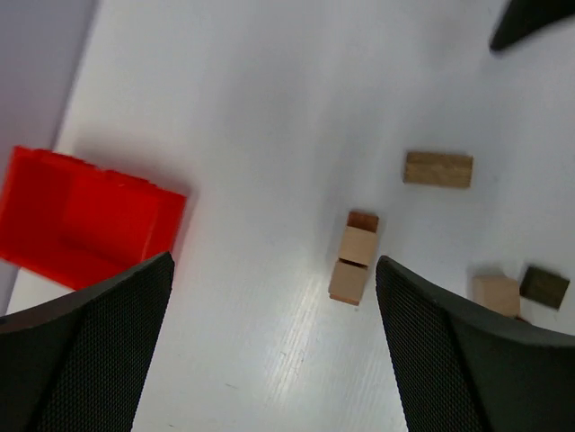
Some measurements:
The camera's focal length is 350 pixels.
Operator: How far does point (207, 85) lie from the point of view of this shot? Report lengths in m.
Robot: 0.403 metres
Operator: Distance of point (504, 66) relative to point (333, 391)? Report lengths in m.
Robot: 0.362 metres
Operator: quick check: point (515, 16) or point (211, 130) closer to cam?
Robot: point (515, 16)
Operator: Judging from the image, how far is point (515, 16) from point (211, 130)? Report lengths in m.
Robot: 0.295 metres
